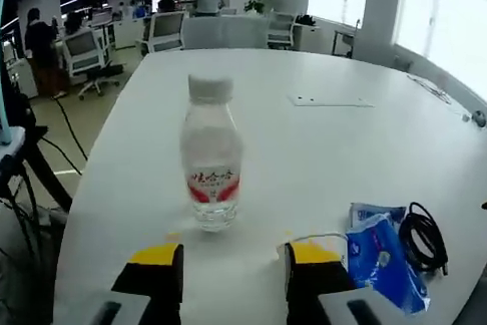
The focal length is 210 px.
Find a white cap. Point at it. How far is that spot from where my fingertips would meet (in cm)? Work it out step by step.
Where the fingertips would meet: pixel (230, 234), depth: about 12.4 cm
White cap: pixel (209, 88), depth: about 13.4 cm
Forward = object depth - fingertip depth = 13.4 - 12.4 = 1.0 cm
Right of the fingertips: about -1.4 cm
Down from the fingertips: about -9.3 cm
Distance = sqrt(forward^2 + right^2 + down^2) = sqrt(1.0^2 + (-1.4)^2 + (-9.3)^2) = 9.5 cm
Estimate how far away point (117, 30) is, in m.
3.978
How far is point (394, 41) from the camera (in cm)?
196.5
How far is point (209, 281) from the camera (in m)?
0.187
